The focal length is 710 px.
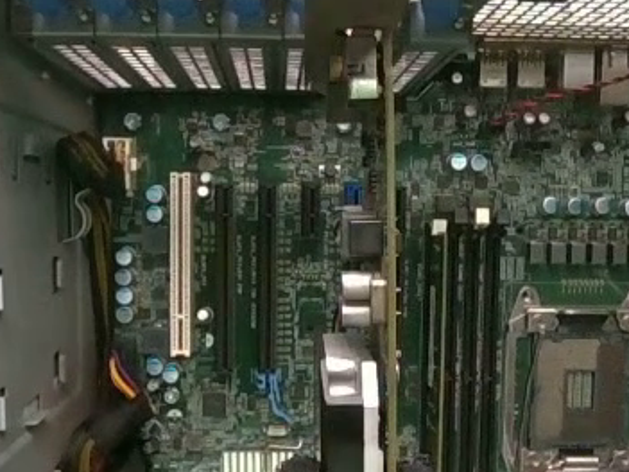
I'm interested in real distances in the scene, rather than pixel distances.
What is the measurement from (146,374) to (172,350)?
23 mm

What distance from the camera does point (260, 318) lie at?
343mm

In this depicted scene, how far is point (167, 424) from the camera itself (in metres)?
0.343

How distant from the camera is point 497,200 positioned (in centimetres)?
34.8

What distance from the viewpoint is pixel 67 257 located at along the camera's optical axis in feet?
0.973

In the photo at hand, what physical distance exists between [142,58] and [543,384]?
0.243m

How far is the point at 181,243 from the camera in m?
0.329

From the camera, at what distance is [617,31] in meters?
0.298

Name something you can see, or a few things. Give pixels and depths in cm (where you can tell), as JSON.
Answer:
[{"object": "gpu", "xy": [353, 401]}, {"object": "CPU socket", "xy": [579, 384], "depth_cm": 35.1}]

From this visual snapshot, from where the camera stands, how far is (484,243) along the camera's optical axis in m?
0.344

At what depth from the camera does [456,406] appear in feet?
1.141

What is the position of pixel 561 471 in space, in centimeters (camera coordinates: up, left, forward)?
(-11.7, -12.3, 34.5)

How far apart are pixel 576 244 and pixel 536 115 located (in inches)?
2.59

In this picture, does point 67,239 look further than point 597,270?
No

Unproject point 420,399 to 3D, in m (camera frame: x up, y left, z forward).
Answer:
(-0.081, -0.053, 0.348)

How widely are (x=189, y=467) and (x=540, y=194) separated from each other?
0.719ft

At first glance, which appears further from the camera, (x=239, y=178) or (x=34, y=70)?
(x=239, y=178)

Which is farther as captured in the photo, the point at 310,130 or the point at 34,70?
the point at 310,130
